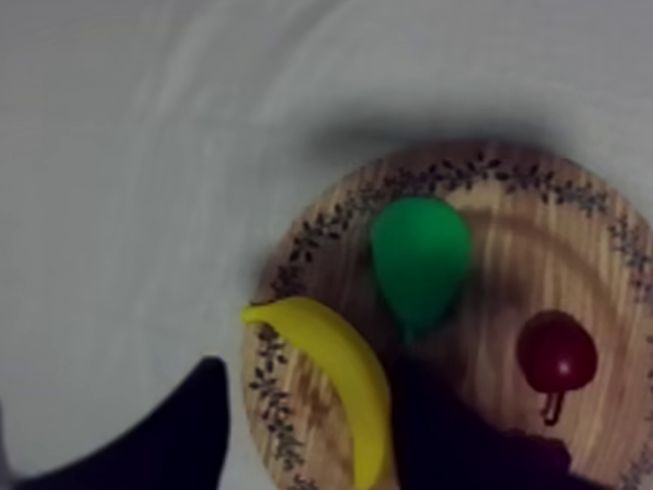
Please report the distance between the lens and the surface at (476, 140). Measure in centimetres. 36.0 cm.
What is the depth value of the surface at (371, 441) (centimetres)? 34.6 cm.
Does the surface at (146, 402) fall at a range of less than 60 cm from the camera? Yes.
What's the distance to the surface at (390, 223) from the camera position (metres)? 0.334 m.
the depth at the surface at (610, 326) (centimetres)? 33.5 cm.
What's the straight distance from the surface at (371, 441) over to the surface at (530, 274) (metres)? 0.150 m.
